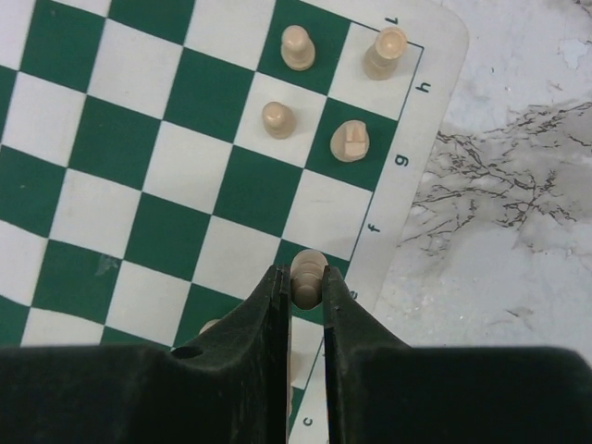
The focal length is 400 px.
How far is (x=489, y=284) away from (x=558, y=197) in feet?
0.19

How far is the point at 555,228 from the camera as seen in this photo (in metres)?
0.20

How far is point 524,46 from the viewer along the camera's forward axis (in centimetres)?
19.0

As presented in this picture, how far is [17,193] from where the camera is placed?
0.21 m

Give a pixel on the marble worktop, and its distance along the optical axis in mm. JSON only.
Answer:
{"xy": [575, 231], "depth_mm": 198}

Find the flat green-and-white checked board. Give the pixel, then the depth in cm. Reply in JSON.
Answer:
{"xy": [94, 213], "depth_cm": 20.9}

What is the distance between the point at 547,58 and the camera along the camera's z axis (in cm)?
19.0

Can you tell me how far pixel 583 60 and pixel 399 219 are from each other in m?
0.12

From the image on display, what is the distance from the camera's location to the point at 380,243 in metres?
0.20

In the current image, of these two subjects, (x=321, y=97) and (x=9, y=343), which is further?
(x=9, y=343)

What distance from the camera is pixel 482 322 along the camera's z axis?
0.21 m

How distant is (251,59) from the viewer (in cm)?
19.6

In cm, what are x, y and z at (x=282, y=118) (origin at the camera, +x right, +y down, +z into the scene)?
(-0.5, -4.4, 17.4)

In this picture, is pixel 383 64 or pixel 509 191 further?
pixel 509 191

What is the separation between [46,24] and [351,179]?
16.5 cm

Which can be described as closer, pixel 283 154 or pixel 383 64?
pixel 383 64

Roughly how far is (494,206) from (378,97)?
0.08m

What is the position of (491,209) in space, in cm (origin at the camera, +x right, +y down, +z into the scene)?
(10.1, -0.6, 19.9)

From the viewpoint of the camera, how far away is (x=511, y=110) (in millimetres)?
194
